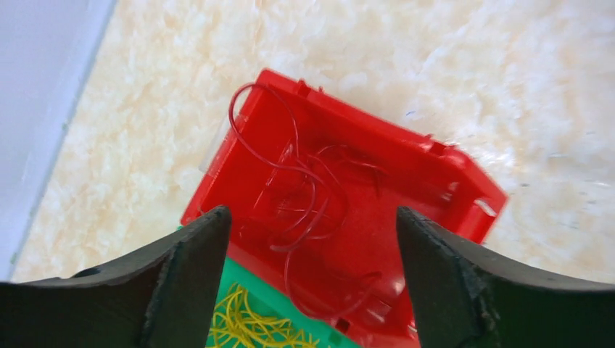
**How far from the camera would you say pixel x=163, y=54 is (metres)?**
0.328 m or so.

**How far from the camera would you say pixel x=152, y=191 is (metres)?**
0.311 m or so.

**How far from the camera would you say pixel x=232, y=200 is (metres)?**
0.233 m or so.

